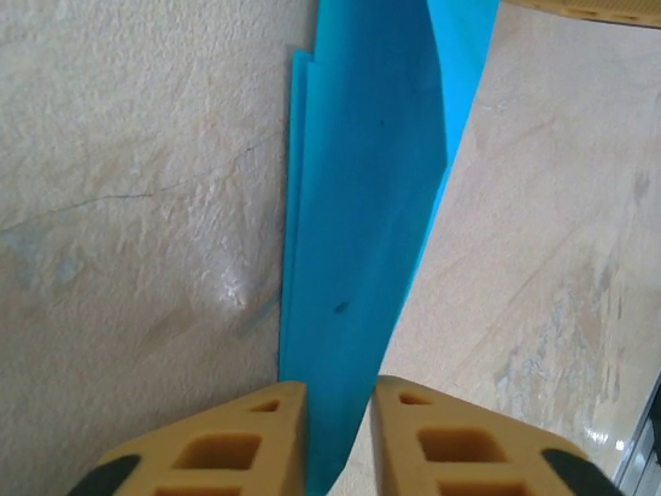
Operator: What is the projected distance from the fingertips to the teal-blue paper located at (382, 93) along the approach direction? (in cm) Leave out the unit.
Robot: 2.6
Operator: To line the hand up with the teal-blue paper, how far left or right, and how far up or down? (in cm) Leave out the unit. Positive means right and up.
Robot: +0.9, +5.5
